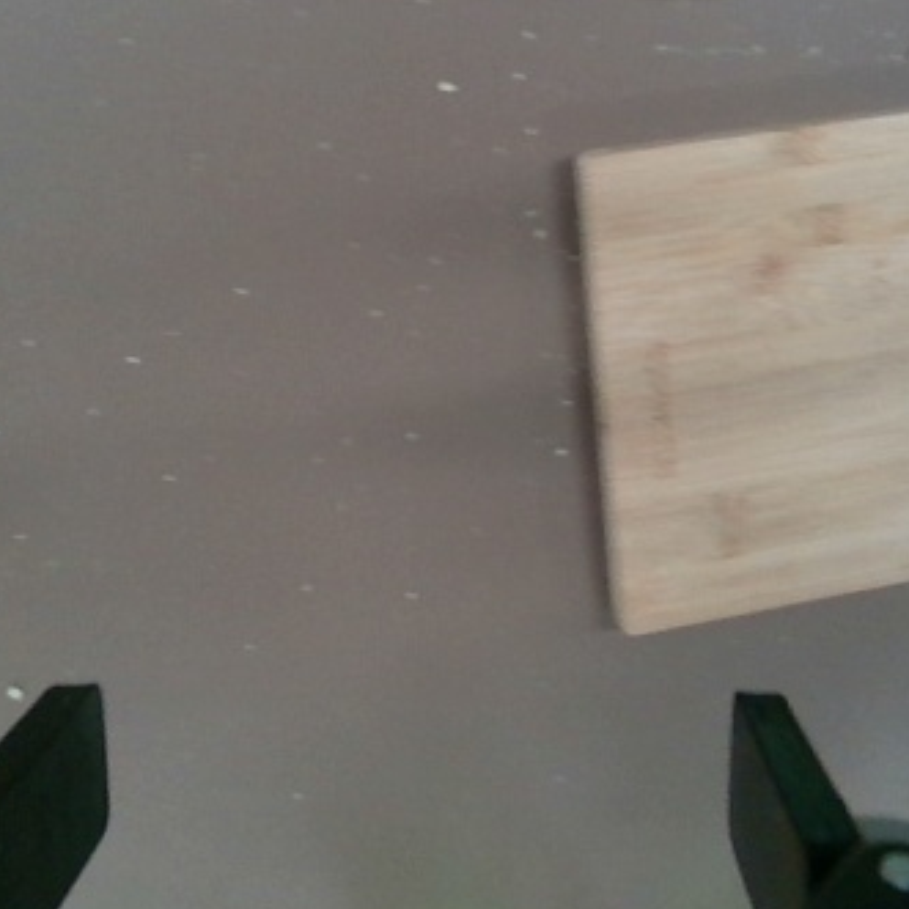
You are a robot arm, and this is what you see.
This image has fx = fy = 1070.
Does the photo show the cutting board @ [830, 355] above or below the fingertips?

above

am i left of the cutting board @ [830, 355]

yep

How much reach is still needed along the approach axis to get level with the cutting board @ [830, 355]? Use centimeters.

32.9 cm

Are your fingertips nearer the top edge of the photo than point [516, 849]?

yep

